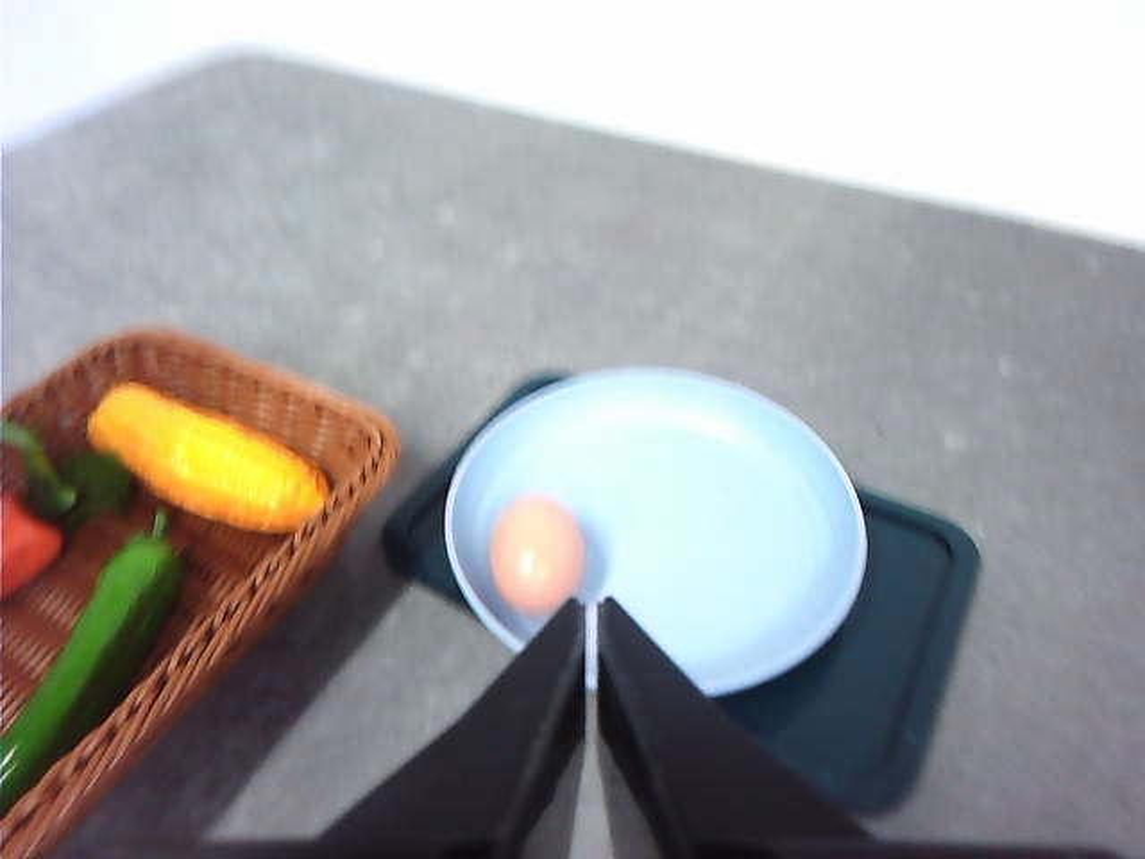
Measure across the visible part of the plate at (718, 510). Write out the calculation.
Actual size ≈ 19.9 cm
Edges: (454, 476), (862, 570)
Size in pixels = √((862 - 454)² + (570 - 476)²) = 419 px
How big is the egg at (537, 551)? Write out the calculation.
Actual size ≈ 5.3 cm
Edges: (537, 496), (537, 614)
Size in pixels = 614 - 496 = 118 px
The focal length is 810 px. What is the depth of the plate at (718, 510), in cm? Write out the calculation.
Distance = focal length × actual size / size in pixels = 810 × 19.9 / 419 = 38.5 cm
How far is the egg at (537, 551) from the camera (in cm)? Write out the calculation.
Distance = focal length × actual size / size in pixels = 810 × 5.3 / 118 = 36.4 cm
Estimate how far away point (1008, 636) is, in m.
0.377
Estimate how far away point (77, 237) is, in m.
0.637
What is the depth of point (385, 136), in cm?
76.6
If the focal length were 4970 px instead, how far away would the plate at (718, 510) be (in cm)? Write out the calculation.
Distance = focal length × actual size / size in pixels = 4970 × 19.9 / 419 = 236.0 cm
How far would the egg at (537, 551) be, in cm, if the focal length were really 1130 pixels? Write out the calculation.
Distance = focal length × actual size / size in pixels = 1130 × 5.3 / 118 = 50.8 cm
